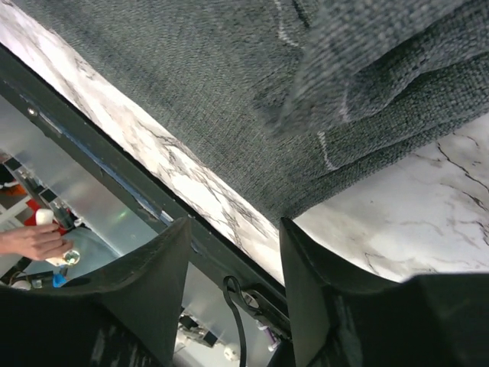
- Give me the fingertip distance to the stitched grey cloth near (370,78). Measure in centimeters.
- My estimate: 10.0 cm.
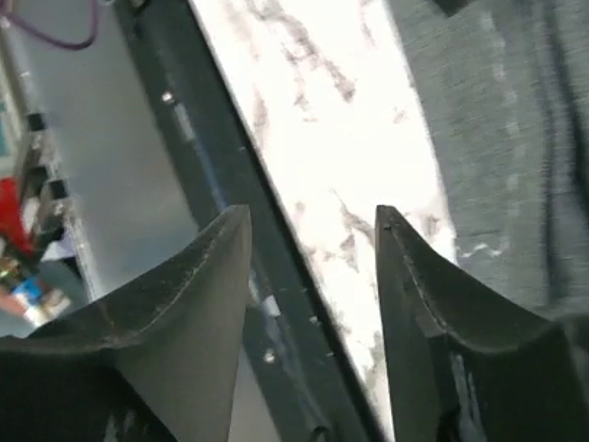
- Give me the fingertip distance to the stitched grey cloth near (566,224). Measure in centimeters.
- My estimate: 11.3 cm.
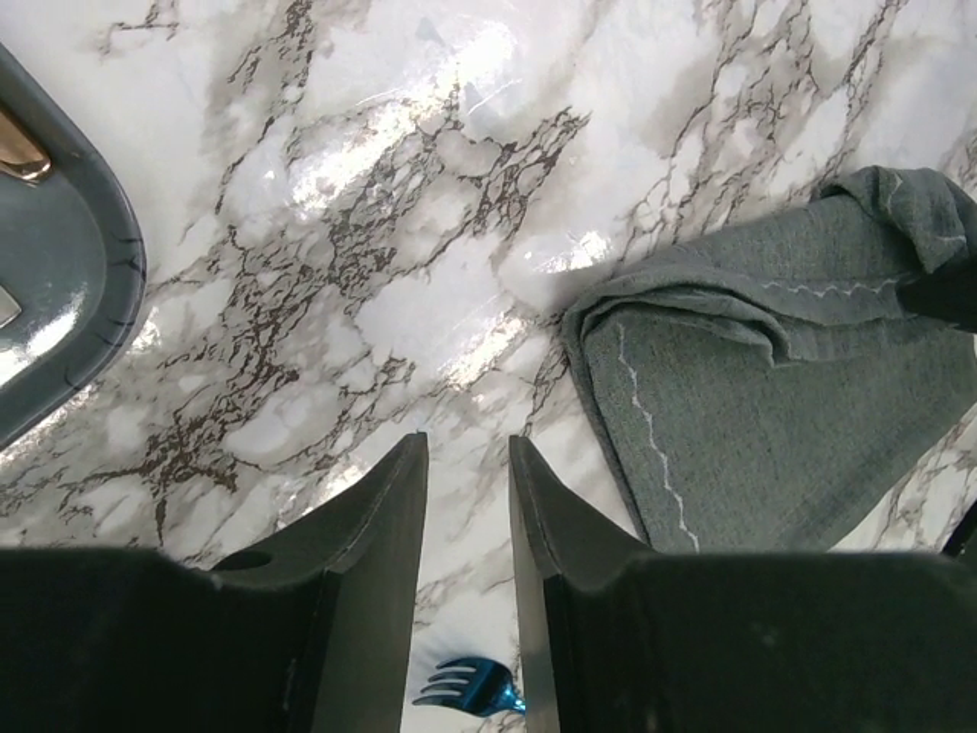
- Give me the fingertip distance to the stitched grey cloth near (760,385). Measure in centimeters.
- My estimate: 20.3 cm.
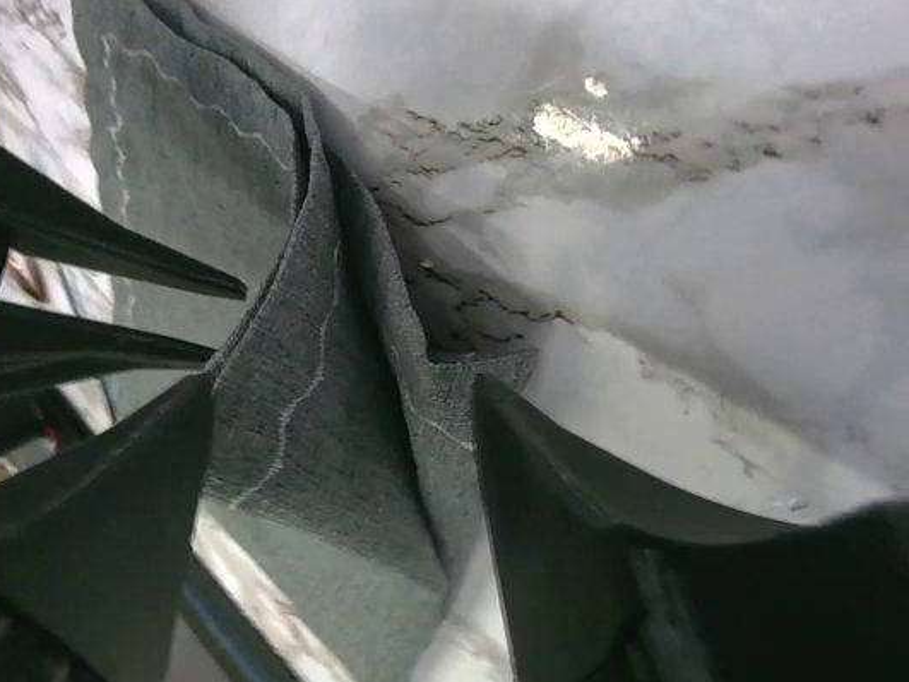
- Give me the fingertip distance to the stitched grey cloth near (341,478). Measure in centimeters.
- My estimate: 4.9 cm.
